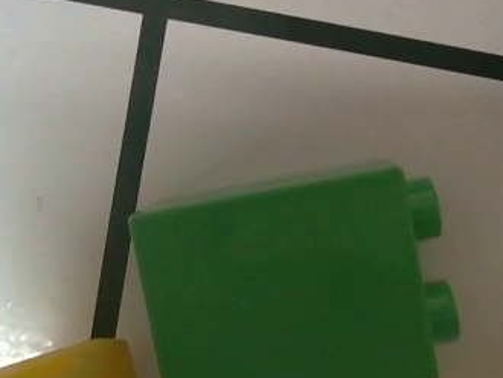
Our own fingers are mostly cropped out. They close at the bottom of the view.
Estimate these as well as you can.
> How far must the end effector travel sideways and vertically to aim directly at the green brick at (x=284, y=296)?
Left by 0.8 cm and up by 1.7 cm
